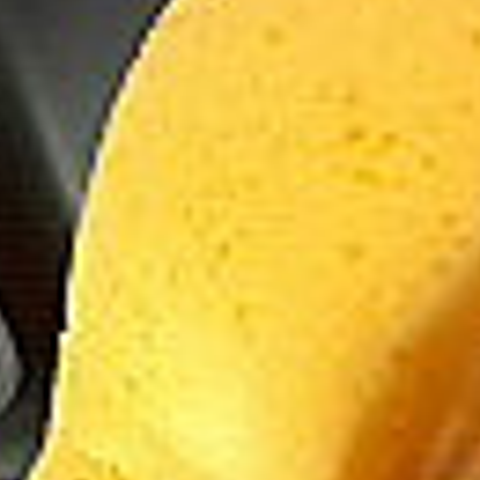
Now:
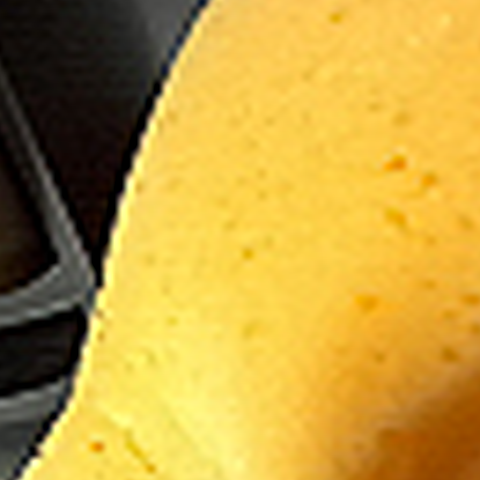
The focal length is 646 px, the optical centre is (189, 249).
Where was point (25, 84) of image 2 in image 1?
out of view
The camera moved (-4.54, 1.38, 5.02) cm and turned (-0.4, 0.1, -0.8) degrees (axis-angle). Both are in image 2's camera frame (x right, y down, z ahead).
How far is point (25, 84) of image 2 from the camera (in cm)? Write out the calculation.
Same point in image 1: out of view, so can't triangulate
Depth ~ 18.6 cm
